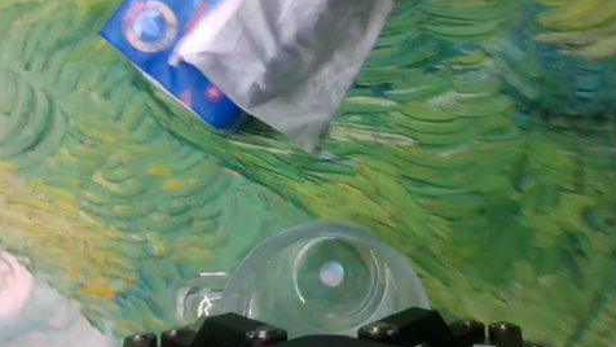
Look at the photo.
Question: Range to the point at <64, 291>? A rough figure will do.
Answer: 16 inches

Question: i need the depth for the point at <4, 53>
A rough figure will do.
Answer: 16 inches

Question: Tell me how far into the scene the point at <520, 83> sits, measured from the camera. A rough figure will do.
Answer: 15 inches

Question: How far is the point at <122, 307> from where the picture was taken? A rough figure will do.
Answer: 16 inches

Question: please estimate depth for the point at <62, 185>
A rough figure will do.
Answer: 16 inches

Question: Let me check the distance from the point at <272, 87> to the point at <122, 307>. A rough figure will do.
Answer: 7 inches

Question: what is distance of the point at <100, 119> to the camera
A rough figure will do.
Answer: 16 inches

